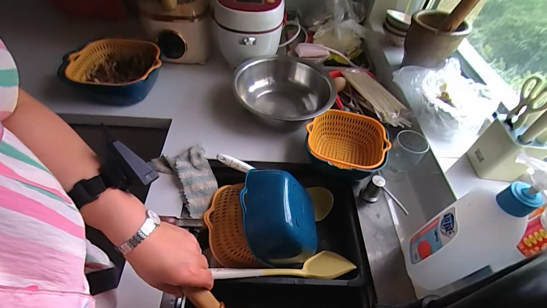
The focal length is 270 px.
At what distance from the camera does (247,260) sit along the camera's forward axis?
1.741ft

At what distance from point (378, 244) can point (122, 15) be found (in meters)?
1.13

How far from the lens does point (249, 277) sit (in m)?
0.51

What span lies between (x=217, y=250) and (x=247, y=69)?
1.690ft

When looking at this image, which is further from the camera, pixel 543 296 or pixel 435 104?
pixel 435 104

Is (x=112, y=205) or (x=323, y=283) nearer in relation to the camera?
(x=112, y=205)

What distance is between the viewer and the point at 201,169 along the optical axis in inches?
24.70

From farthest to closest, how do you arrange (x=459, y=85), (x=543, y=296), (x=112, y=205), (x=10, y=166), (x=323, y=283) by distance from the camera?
1. (x=459, y=85)
2. (x=323, y=283)
3. (x=112, y=205)
4. (x=10, y=166)
5. (x=543, y=296)

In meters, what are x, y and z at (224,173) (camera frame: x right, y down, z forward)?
(-0.120, 0.049, 0.667)

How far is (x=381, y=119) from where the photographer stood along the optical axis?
694 mm

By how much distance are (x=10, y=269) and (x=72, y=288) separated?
53 millimetres

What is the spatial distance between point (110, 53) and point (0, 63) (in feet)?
2.14

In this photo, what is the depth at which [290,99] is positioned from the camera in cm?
86.5

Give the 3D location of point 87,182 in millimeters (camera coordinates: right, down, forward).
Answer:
(-220, 34, 315)

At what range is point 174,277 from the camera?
34.4cm

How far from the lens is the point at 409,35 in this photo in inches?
30.76

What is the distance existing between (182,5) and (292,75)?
398mm

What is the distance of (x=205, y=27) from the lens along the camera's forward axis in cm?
81.7

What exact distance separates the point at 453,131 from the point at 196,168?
573 millimetres

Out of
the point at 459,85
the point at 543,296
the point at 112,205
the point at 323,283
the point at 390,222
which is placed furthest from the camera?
the point at 459,85

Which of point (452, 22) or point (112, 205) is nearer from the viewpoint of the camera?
point (112, 205)

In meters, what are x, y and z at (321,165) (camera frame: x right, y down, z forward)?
(0.116, 0.029, 0.676)

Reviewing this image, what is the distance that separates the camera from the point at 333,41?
1.02 m
